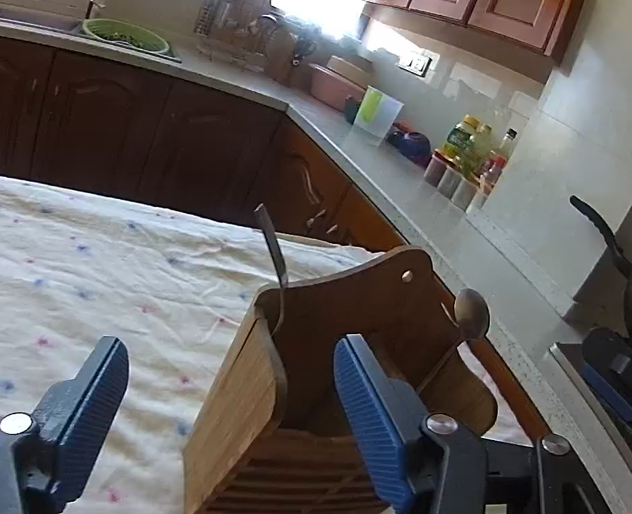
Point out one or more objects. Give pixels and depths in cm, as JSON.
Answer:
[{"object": "wooden holder", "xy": [248, 421], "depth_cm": 17.2}]

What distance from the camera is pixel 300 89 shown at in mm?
1657

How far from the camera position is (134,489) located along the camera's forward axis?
21.1cm

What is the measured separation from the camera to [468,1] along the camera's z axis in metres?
0.98

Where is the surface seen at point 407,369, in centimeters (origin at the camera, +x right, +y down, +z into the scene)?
(5.9, 7.0, 25.3)

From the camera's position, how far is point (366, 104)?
119.8cm

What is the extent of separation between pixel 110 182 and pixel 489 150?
119.0cm

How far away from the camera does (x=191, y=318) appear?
364 mm

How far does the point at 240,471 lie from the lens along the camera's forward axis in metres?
0.18

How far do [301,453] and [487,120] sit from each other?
1.34 meters

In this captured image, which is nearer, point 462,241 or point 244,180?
point 462,241

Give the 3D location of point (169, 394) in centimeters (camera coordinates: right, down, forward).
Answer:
(-10.5, 10.3, 28.6)

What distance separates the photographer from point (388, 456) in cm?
7.9

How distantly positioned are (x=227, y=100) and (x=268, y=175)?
264mm

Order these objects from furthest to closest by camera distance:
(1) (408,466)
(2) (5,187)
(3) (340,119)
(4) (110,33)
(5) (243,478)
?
(3) (340,119)
(4) (110,33)
(2) (5,187)
(5) (243,478)
(1) (408,466)

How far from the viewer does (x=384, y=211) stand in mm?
817

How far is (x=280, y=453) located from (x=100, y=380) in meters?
0.11

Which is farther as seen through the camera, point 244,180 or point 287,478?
point 244,180
